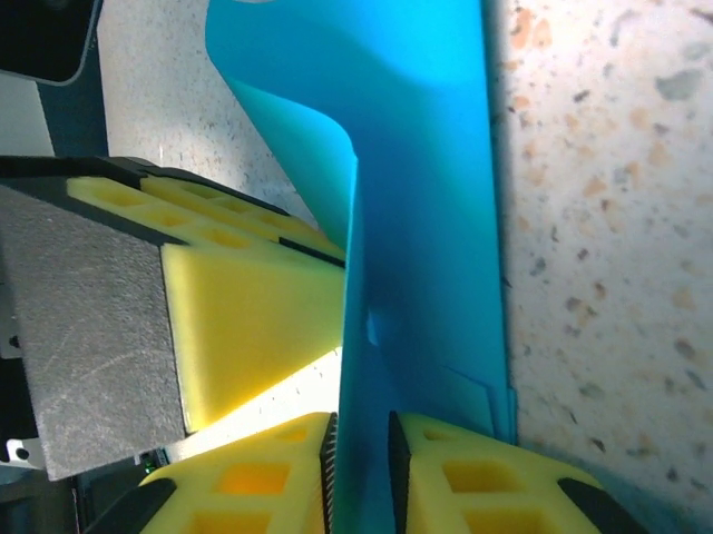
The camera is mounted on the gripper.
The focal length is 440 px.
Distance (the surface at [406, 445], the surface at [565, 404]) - 27mm
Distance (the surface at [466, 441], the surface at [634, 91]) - 58mm
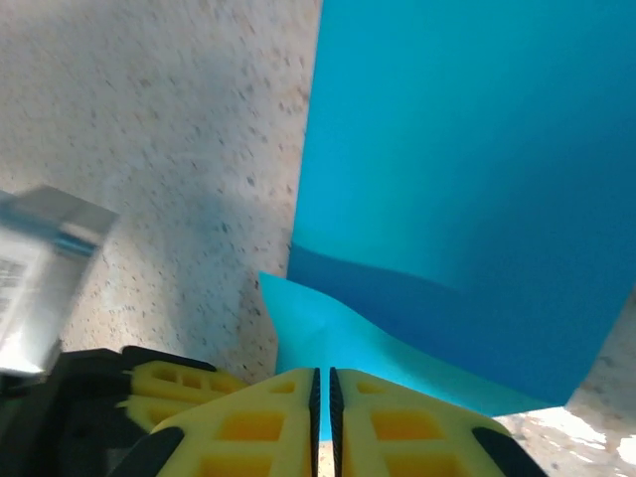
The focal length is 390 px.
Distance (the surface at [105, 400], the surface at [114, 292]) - 135mm
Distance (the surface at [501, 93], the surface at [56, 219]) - 114mm
